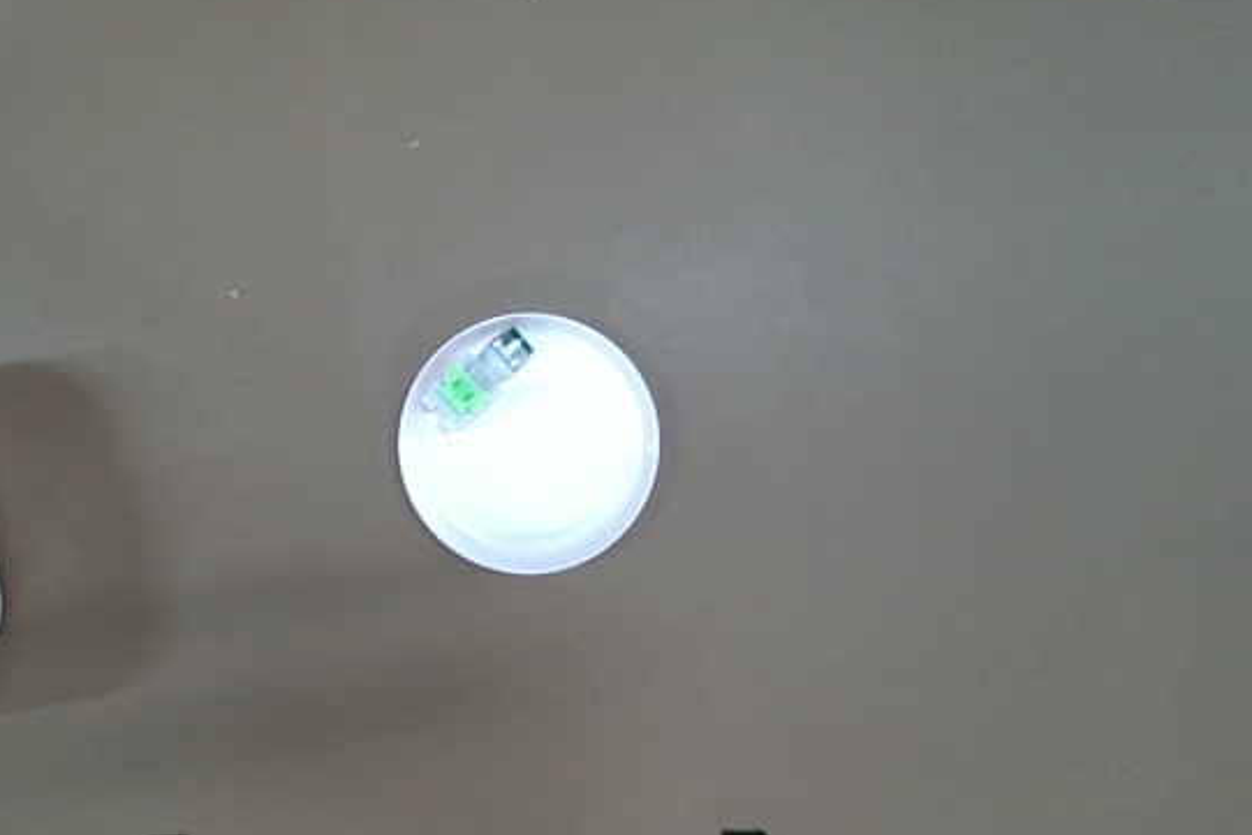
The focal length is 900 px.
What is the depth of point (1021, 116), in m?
0.615
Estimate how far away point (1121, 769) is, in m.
0.665
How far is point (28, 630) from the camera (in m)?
0.685
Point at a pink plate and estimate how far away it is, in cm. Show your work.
Position in the image: (533, 442)
Opposite edges: (436, 537), (621, 352)
Size in pixels = √((621 - 436)² + (537 - 352)²) = 262 px
Real size ≈ 18.7 cm
Depth = focal length × real size / size in pixels = 900 × 18.7 / 262 = 64.2 cm
